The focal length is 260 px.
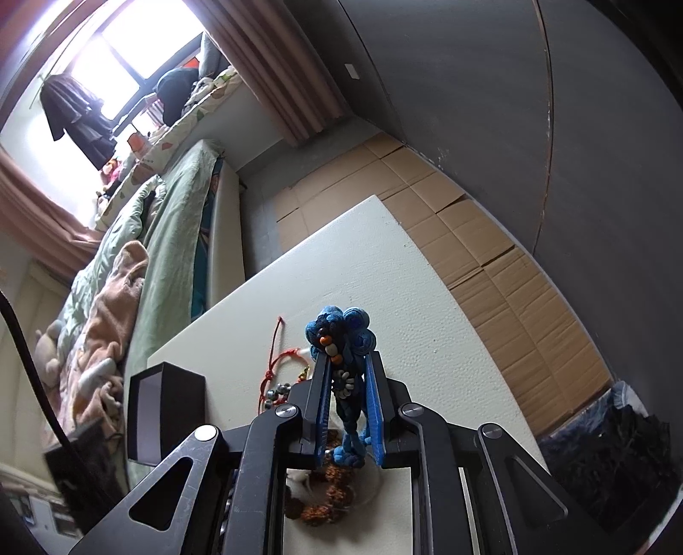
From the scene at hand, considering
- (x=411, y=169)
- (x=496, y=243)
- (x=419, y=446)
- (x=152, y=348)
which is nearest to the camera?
(x=419, y=446)

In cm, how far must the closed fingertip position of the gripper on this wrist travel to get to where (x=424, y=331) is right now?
7.8

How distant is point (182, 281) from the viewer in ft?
1.814

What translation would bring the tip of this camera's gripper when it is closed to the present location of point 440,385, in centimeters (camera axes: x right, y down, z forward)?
(6.2, 2.5, 3.2)

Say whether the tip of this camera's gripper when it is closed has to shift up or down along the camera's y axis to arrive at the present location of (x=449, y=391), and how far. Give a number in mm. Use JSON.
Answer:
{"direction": "down", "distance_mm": 28}

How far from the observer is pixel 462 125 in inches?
21.00

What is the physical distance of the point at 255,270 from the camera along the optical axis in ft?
3.451

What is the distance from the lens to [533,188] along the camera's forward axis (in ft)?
1.405

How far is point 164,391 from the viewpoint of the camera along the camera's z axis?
0.675 feet

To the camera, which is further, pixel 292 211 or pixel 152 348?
pixel 292 211

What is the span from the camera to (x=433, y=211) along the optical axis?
79.2 cm

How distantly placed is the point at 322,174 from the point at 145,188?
823 millimetres

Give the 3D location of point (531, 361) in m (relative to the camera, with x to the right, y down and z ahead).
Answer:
(0.421, 0.154, 0.474)

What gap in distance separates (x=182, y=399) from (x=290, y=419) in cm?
22.9

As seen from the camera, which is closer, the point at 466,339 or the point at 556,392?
the point at 466,339

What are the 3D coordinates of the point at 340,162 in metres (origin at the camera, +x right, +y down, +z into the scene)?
(-0.028, -0.641, 1.171)

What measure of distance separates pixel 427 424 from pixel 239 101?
172.0 centimetres

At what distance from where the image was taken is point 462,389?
0.152 metres

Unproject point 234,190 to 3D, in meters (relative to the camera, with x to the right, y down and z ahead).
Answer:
(-0.595, -0.556, 1.250)

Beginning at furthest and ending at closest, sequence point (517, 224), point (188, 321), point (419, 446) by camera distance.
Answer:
point (517, 224)
point (188, 321)
point (419, 446)

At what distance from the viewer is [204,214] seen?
84.1cm

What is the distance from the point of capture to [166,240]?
23.13 inches

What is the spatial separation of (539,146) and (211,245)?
3.060ft

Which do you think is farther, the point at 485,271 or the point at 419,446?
the point at 485,271

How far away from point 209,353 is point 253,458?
0.883ft

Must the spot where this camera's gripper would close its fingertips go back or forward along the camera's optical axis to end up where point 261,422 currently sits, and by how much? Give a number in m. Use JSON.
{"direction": "back", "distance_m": 0.058}

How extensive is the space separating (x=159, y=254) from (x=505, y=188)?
0.901 m
